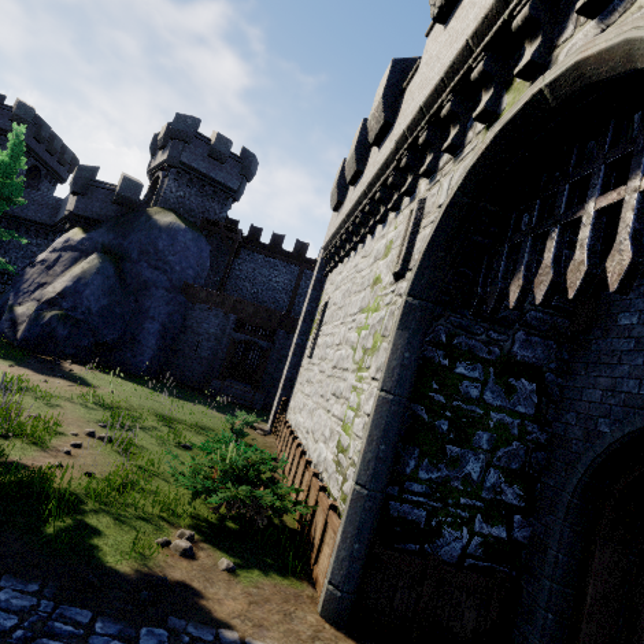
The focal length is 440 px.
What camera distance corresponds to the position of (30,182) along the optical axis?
41131 mm

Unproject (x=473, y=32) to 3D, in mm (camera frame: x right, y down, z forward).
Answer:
(2166, -4197, 6232)

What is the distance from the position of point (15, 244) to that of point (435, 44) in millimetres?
40211

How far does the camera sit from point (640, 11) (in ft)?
11.9

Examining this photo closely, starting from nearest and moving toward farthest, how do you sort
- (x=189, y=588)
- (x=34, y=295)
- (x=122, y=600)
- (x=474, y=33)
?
(x=122, y=600), (x=189, y=588), (x=474, y=33), (x=34, y=295)

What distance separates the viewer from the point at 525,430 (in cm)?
696

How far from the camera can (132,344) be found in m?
23.4

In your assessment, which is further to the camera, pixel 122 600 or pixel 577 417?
pixel 577 417

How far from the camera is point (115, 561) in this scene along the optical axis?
19.1 feet

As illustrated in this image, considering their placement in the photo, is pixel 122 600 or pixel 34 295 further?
pixel 34 295

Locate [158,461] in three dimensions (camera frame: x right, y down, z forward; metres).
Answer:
(-3.74, 3.12, 9.93)

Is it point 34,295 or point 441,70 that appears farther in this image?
point 34,295

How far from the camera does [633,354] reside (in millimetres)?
5975

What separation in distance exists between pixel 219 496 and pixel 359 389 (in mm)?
3105

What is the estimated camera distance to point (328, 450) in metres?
9.62

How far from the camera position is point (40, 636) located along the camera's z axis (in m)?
4.17

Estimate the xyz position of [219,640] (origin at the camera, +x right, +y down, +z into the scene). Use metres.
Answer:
(-1.15, 3.51, 5.01)

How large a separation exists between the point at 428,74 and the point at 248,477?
885cm

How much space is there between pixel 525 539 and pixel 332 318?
342 inches

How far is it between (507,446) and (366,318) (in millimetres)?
3951

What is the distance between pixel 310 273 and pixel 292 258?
2161 mm

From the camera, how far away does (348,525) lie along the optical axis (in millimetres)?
6286

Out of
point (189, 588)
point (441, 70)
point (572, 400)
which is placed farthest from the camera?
point (441, 70)
